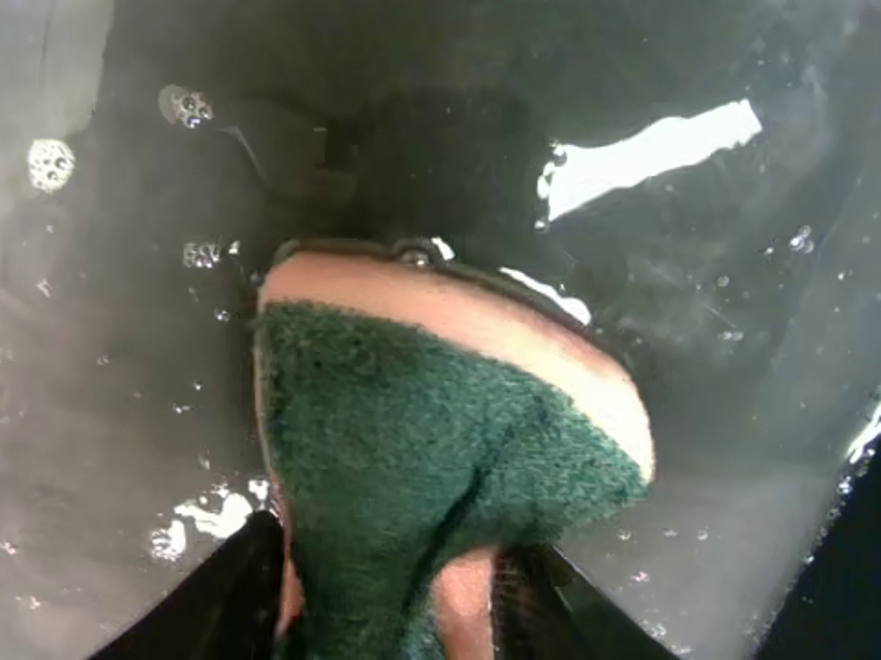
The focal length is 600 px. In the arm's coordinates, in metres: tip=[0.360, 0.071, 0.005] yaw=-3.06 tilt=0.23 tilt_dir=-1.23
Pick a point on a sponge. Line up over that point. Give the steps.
Sponge: pixel (443, 459)
Where the gripper would land: (384, 542)
Offset right in the image ≈ 0.008 m
Offset up in the image ≈ 0.017 m
Image right, in the arm's axes = (cos(yaw), sin(yaw)) = (cos(-3.06), sin(-3.06)) = (-0.997, -0.082)
Image up, in the arm's axes = (-sin(yaw), cos(yaw)) = (0.082, -0.997)
Move = offset right × image right + offset up × image up = 0.008 × (-0.997, -0.082) + 0.017 × (0.082, -0.997) = (-0.007, -0.018) m
New position = tip + move = (0.360, 0.071) + (-0.007, -0.018) = (0.353, 0.053) m
Length of the move = √((-0.007)² + (-0.018)²) = 0.019 m
Lined up to begin with (within 0.02 m)? 0.019 < 0.02, so yes
